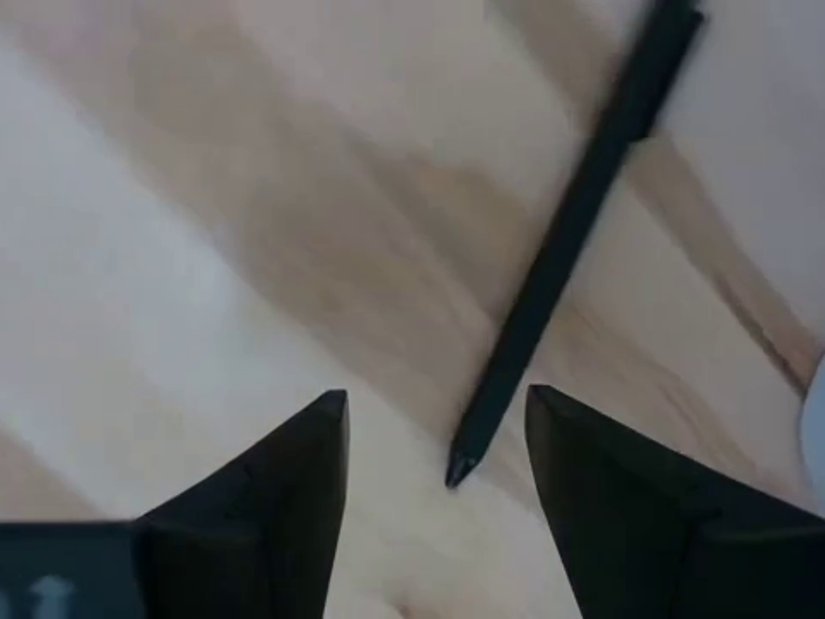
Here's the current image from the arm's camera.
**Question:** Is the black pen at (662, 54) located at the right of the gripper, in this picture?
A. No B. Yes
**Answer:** B

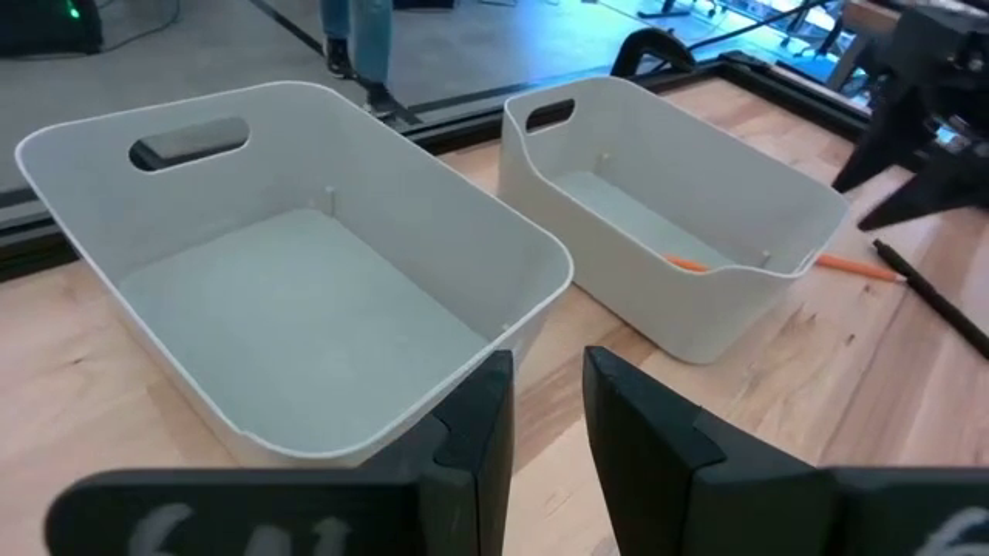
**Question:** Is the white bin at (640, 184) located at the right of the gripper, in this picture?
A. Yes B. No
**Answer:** A

